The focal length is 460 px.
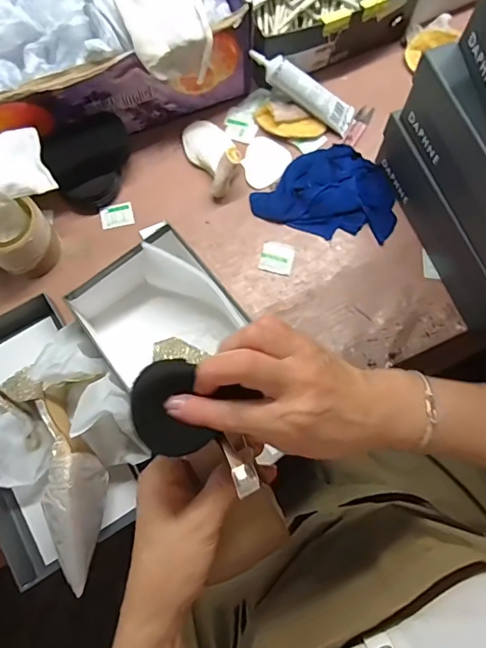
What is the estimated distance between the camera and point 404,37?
70.6 cm

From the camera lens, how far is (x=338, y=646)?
28.5cm

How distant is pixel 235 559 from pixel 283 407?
137 mm

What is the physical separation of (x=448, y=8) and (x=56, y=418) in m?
0.799

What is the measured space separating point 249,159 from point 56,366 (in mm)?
398

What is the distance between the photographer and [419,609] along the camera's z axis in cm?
28.1

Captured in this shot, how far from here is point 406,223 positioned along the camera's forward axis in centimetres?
63.5

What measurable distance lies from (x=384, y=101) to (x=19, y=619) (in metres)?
1.240

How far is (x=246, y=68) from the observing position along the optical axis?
64.9 cm

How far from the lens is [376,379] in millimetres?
313

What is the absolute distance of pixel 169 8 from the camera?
55.6 cm

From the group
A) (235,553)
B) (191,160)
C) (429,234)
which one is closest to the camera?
(235,553)

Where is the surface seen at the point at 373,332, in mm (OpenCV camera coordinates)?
(169, 11, 590)

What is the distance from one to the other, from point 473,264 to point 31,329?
564 mm

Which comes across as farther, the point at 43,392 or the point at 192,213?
the point at 192,213

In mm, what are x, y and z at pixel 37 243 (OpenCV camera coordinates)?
(-257, -101, 569)

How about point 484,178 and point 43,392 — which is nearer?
point 484,178

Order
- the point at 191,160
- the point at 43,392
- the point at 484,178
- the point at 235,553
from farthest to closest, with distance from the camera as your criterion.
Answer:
the point at 191,160 > the point at 43,392 > the point at 484,178 > the point at 235,553

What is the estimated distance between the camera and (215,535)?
30.4 cm

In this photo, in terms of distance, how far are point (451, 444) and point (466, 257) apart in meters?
0.307

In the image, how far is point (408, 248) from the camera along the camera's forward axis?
0.625 m

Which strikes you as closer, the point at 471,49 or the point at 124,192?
the point at 471,49

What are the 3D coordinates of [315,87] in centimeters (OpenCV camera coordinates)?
(10.3, -33.6, 64.7)
